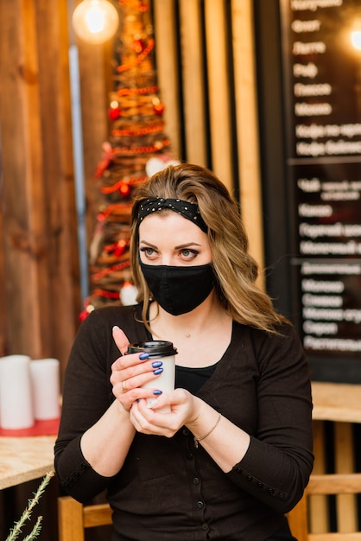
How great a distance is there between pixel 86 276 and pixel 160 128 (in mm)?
1358

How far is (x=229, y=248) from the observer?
11.1ft

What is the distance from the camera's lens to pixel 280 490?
3202mm

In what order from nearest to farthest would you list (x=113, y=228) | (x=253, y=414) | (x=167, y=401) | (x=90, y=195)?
(x=167, y=401)
(x=253, y=414)
(x=113, y=228)
(x=90, y=195)

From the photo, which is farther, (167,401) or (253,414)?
(253,414)

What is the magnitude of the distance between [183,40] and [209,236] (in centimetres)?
244

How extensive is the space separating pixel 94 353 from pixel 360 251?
1.97 metres

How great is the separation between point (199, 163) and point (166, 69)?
407 mm

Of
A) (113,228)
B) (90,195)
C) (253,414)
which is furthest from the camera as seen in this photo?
(90,195)

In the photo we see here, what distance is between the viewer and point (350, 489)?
3725mm

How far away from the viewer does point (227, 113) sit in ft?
18.3

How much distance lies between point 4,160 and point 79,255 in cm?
62

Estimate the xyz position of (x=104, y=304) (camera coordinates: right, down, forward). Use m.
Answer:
(-0.27, 0.12, 4.99)

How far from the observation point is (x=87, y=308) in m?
4.97

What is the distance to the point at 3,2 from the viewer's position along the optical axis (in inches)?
222

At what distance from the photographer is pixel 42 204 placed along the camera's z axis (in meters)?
5.76

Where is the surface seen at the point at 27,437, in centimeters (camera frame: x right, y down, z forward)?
(-44, 48, 398)

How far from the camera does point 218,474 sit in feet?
10.9

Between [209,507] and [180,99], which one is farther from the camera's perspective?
[180,99]

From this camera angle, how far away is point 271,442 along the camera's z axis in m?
3.29

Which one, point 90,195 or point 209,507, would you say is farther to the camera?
point 90,195

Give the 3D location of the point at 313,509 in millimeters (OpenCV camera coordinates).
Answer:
(522, 934, 5467)

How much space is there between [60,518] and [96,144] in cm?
258
